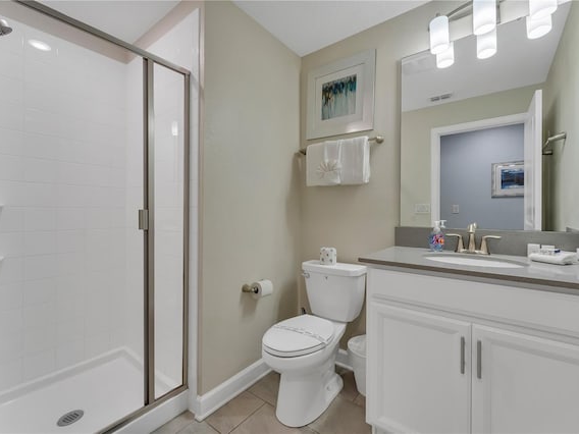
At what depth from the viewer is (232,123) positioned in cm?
168

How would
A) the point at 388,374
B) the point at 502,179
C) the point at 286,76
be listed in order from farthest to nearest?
the point at 286,76
the point at 502,179
the point at 388,374

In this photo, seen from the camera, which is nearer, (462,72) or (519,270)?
(519,270)

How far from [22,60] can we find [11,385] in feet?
6.09

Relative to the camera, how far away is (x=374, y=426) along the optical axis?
1296mm

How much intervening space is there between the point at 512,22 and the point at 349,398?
220 centimetres

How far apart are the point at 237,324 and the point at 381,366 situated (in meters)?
0.86

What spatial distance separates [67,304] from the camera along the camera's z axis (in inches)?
72.0

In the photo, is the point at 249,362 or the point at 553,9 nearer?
the point at 553,9

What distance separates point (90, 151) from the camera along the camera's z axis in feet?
6.32

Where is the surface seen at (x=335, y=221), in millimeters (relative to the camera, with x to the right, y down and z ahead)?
(335, 33, 2057)

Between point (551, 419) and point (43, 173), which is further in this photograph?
point (43, 173)

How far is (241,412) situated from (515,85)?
2235 mm

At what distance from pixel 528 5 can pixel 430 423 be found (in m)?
2.01

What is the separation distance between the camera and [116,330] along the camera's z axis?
2.06 metres

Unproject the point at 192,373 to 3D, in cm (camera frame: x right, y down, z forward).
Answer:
(-54, 86, 155)

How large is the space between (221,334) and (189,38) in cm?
169

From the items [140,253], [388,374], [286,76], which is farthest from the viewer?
[286,76]

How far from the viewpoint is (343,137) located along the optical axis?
200 centimetres

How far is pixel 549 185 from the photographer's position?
4.53ft

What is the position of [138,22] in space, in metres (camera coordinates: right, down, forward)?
(-0.97, -1.24, 1.80)

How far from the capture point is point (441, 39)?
1.57 meters

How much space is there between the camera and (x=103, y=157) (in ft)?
6.53
